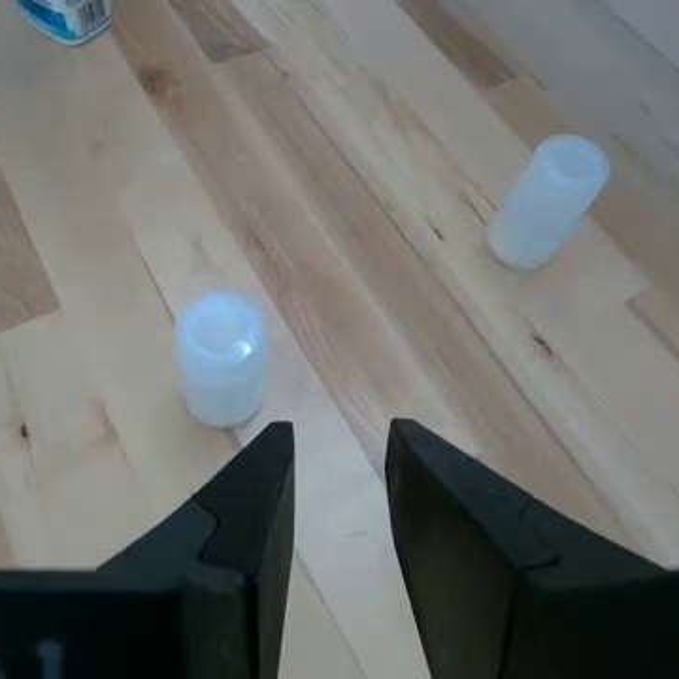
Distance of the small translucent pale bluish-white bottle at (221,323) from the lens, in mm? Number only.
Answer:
214
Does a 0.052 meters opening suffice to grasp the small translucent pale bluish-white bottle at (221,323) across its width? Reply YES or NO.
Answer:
YES
